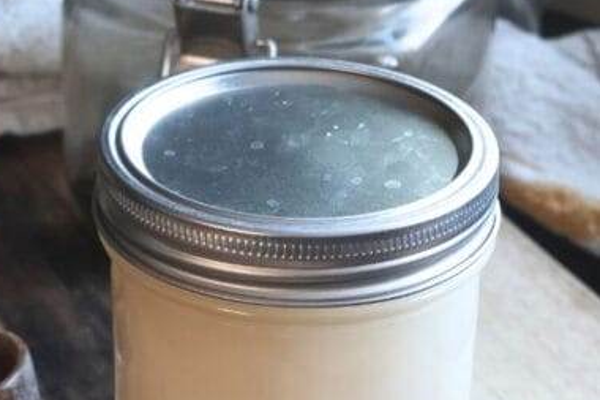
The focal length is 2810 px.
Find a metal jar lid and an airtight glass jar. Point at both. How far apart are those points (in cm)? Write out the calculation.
Metal jar lid: pixel (296, 181), depth ≈ 63.9 cm
Airtight glass jar: pixel (292, 356), depth ≈ 62.2 cm
Offset in the image plane ≈ 3.8 cm
Depth offset = 63.9 - 62.2 = 1.7 cm
Total distance = sqrt(offset in the image plane^2 + depth offset^2) = sqrt(3.8^2 + 1.7^2) = 4.2 cm
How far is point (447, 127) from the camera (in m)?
0.66
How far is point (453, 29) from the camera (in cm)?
83.2
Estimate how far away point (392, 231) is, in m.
0.61
